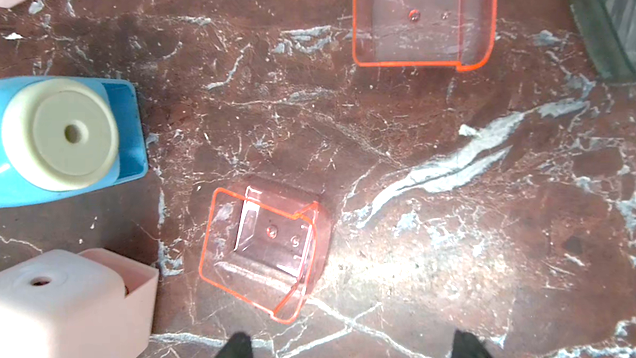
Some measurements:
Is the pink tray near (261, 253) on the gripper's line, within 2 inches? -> No
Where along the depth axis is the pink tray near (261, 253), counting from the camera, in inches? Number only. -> 8.7
